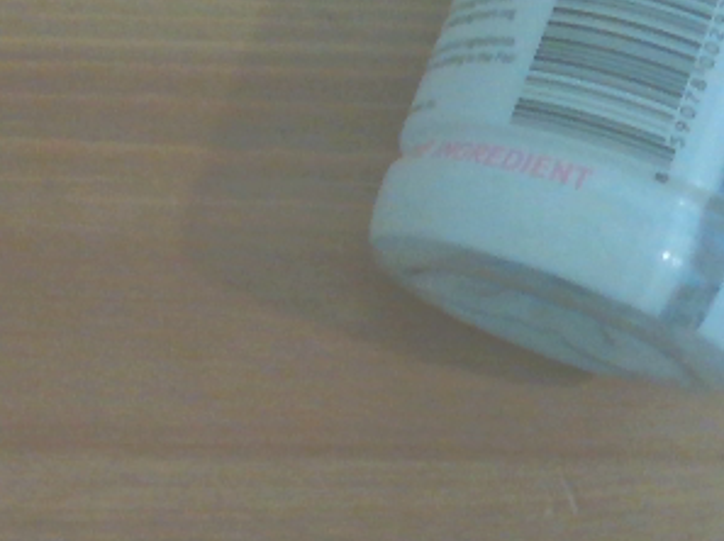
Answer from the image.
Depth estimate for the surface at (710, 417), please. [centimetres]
Roughly 22.0 centimetres.

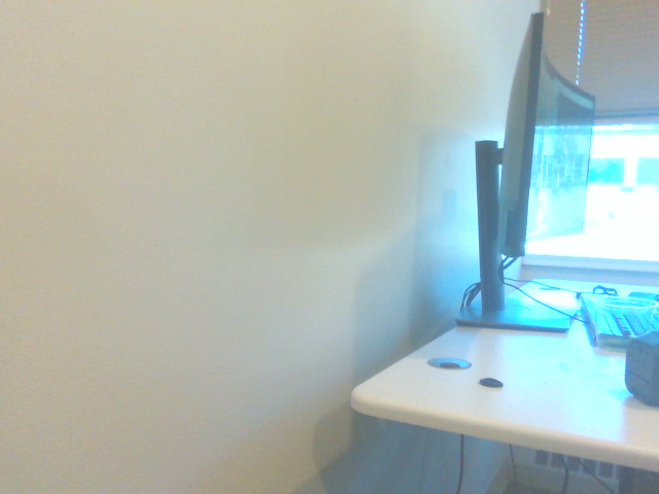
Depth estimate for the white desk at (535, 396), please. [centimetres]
Roughly 82.3 centimetres.

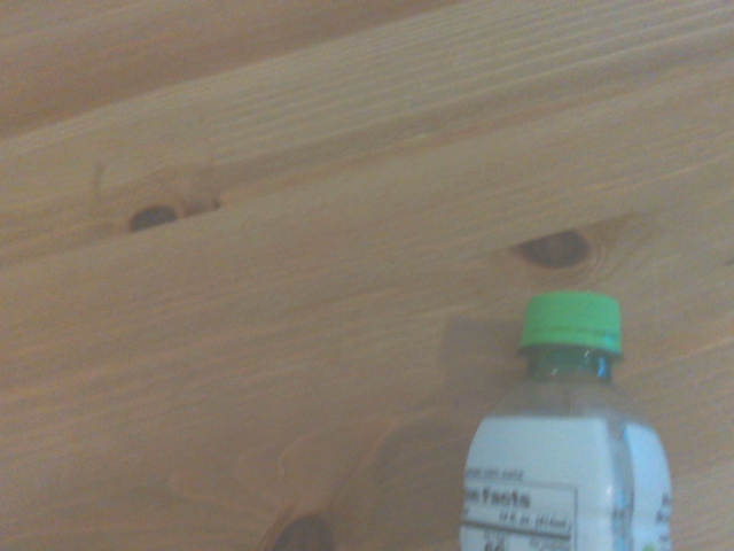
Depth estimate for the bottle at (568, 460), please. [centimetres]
Roughly 19.1 centimetres.

